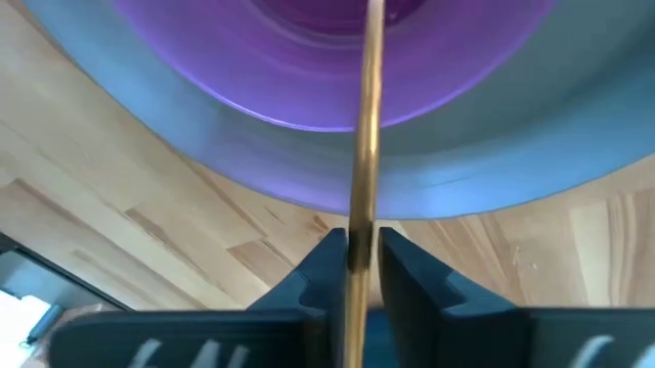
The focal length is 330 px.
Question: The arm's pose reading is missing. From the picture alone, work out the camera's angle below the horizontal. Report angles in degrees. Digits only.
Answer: 47

